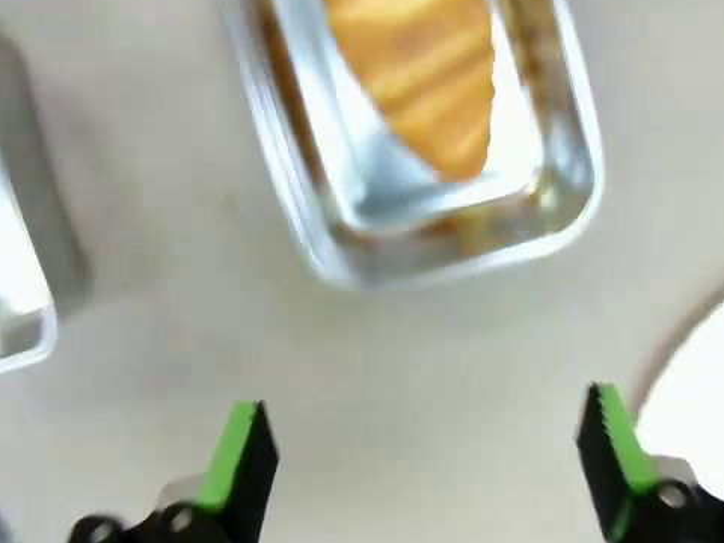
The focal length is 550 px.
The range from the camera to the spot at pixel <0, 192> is 27.4 cm.
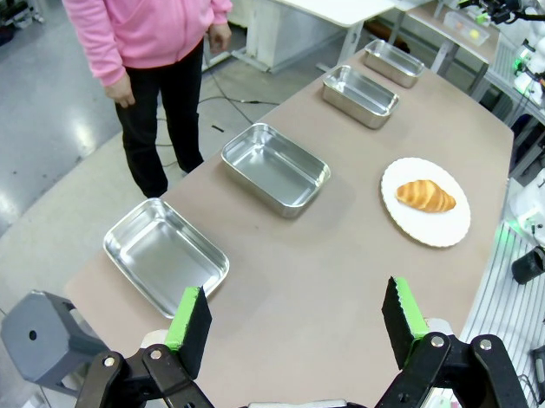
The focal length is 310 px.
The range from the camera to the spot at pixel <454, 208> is 62.0 cm.
